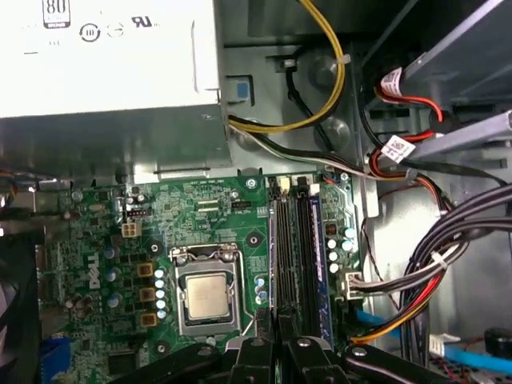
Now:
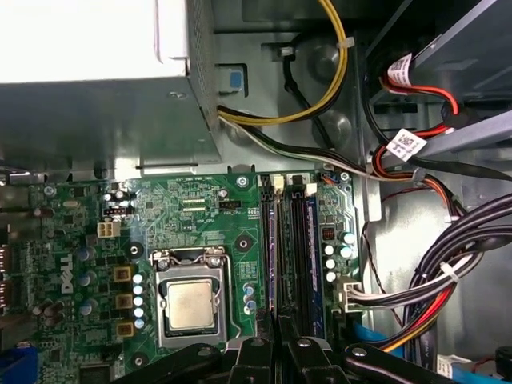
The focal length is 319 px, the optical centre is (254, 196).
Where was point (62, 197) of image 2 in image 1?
[88, 201]
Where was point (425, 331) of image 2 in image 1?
[419, 313]
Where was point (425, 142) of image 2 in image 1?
[414, 147]
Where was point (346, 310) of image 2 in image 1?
[348, 298]
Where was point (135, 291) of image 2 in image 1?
[157, 285]
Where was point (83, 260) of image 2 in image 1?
[109, 258]
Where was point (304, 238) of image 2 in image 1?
[309, 234]
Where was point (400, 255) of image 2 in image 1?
[397, 247]
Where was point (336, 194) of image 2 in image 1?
[337, 193]
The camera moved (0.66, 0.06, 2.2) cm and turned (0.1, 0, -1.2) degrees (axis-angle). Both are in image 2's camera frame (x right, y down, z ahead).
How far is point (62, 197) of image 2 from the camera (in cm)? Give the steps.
In image 1: (88, 201)
Lens distortion: small
Corrected for the turn = (88, 201) rotated by (-0.1, 0, 1.2) degrees = (88, 198)
Shift in x = 88 − 62 = 26 px
Pixels from centre = 88 − 254 = -166 px
Depth = (focal length × move right − pixels from centre × move ahead) ÷ shift = (319 × 0.66 − (-166) × 2.2) ÷ 26 = (210.54 − (-365.2)) ÷ 26 = 575.74 ÷ 26 = 22.1 cm
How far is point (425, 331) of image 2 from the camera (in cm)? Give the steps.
In image 1: (419, 313)
Lens distortion: small
Corrected for the turn = (419, 313) rotated by (-0.1, 0, 1.2) degrees = (417, 317)
Shift in y = 317 − 331 = -14 px
Pixels from centre = 317 − 196 = 121 px
Depth = (focal length × move down − pixels from centre × move ahead) ÷ shift = (319 × 0.06 − 121 × 2.2) ÷ (-14) = (19.14 − 266.2) ÷ (-14) = -247.06 ÷ (-14) = 17.6 cm
